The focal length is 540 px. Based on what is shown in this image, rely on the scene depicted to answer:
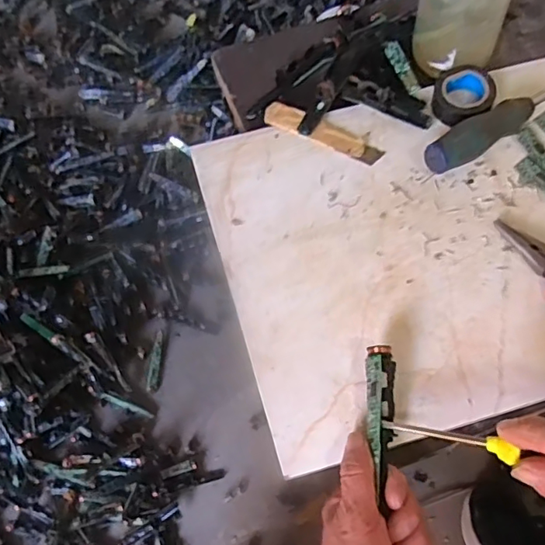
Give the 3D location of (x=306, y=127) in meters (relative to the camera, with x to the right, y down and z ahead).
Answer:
(0.030, -0.116, 0.486)

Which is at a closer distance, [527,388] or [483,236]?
[527,388]

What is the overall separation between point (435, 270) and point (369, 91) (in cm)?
17.5

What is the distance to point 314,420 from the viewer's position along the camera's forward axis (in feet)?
1.215

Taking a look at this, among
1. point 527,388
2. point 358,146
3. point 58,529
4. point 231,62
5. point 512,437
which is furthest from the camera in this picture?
point 58,529

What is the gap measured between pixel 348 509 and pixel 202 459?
51.7 cm

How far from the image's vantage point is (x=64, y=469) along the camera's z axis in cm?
76.1

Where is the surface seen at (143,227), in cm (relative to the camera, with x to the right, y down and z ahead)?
(-21.2, -6.7, 95.5)

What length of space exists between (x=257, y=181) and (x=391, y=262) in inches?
5.17

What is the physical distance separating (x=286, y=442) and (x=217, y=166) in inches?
9.44

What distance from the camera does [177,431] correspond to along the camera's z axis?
81.3cm

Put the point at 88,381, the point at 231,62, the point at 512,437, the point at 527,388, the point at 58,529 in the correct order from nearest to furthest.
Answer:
the point at 512,437 < the point at 527,388 < the point at 231,62 < the point at 58,529 < the point at 88,381

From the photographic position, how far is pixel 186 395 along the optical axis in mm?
847

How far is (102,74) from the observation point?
3.638 feet

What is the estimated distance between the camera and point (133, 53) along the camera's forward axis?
1.118m

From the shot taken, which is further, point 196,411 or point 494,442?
point 196,411

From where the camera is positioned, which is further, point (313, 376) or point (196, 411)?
point (196, 411)

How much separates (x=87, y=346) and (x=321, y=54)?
1.744 feet

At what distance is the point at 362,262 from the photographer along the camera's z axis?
42.5 cm

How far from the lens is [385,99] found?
0.494m

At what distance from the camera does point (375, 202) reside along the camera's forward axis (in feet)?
1.500

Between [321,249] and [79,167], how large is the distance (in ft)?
2.283

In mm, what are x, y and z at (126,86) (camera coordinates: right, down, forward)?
(-262, -325, 1097)
